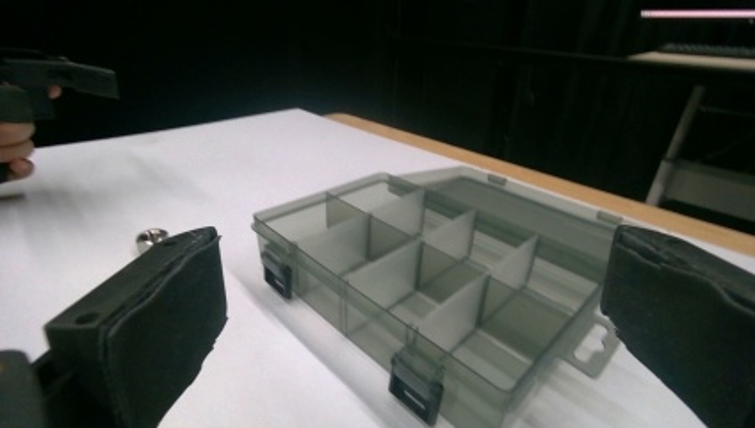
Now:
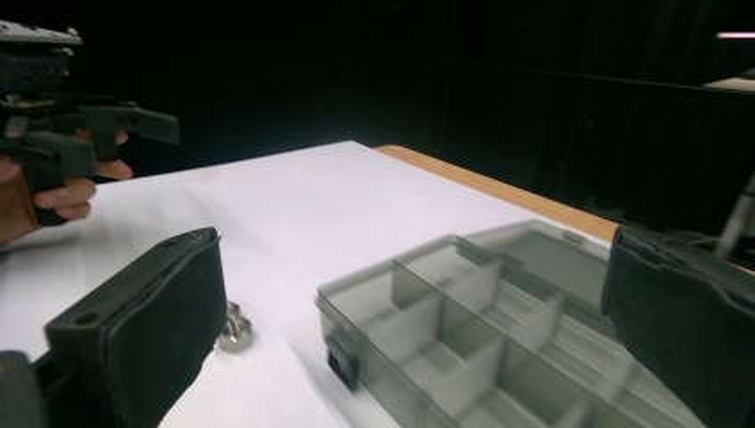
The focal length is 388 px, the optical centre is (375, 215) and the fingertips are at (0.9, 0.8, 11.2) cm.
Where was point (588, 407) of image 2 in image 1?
[480, 283]
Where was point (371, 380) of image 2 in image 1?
[304, 290]
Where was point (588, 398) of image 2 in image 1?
[480, 277]
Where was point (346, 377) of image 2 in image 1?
[280, 288]
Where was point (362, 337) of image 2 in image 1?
[291, 246]
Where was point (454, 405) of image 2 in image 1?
[375, 294]
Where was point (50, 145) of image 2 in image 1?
out of view
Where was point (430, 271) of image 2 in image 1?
[361, 203]
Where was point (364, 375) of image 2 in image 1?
[297, 285]
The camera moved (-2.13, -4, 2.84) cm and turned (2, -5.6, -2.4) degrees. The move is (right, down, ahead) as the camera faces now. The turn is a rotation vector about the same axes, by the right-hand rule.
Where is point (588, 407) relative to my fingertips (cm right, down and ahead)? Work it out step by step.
Match in image 1: (480, 283)
Lens distortion: small
With the camera's turn undone = (480, 283) rotated by (-2, 5.6, 2.4) degrees = (519, 305)
Disparity in y = 305 - 407 = -102 px
Pixels from centre = 305 - 215 = 90 px
Depth = (focal length · move down - pixels from centre · move ahead) / disparity = (388 · (-4) - 90 · 2.84) / (-102) = (-1552 - 255.6) / (-102) = -1807.6 / (-102) = 17.7 cm
Right of the camera ≈ 9.8 cm
Down from the camera ≈ 8.9 cm
From the fingertips = (right, down, depth) - fingertips = (9.8, 8.9, 17.7) - (0.9, 0.8, 11.2) = (8.9, 8.1, 6.5) cm
Between the fingers? no
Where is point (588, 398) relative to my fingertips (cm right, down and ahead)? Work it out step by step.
Match in image 1: (480, 277)
Lens distortion: small
With the camera's turn undone = (480, 277) rotated by (-2, 5.6, 2.4) degrees = (520, 299)
Disparity in y = 299 - 398 = -99 px
Pixels from centre = 299 - 215 = 84 px
Depth = (focal length · move down - pixels from centre · move ahead) / disparity = (388 · (-4) - 84 · 2.84) / (-99) = (-1552 - 238.56) / (-99) = -1790.56 / (-99) = 18.1 cm
Right of the camera ≈ 10.0 cm
Down from the camera ≈ 8.7 cm
From the fingertips = (right, down, depth) - fingertips = (10.0, 8.7, 18.1) - (0.9, 0.8, 11.2) = (9.1, 7.9, 6.9) cm
Between the fingers? no
